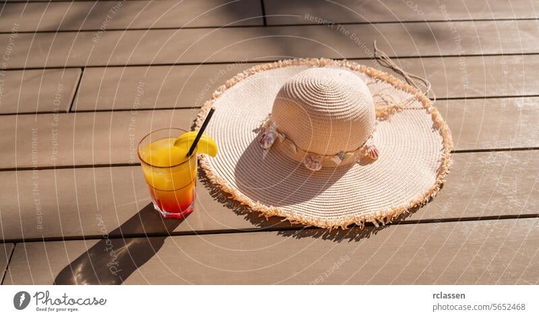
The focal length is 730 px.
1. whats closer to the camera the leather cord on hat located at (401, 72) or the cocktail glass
cocktail glass
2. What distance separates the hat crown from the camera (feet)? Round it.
4
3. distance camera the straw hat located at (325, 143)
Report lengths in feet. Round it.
4
